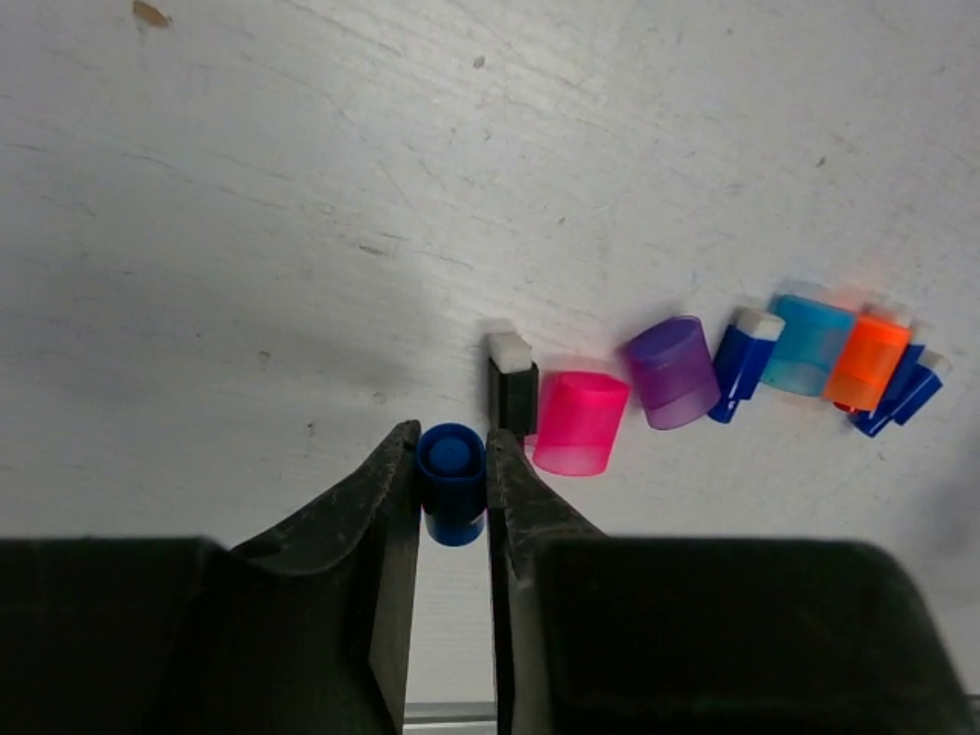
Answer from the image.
how far r the fingers from the orange cap at (876, 345)
A. 15.5 centimetres B. 8.6 centimetres C. 50.4 centimetres D. 27.9 centimetres

A. 15.5 centimetres

Would a 9.5 centimetres advance of the TCP along its approach vector fall short of the purple cap at (668, 360)?
A. No B. Yes

A. No

Would a move to the left bring the gripper in line with the purple cap at (668, 360)?
A. Yes B. No

B. No

What is the separation between the fingertips and the small blue cylindrical cap at (450, 455)?
A. 2.6 centimetres B. 5.2 centimetres C. 1.3 centimetres

A. 2.6 centimetres

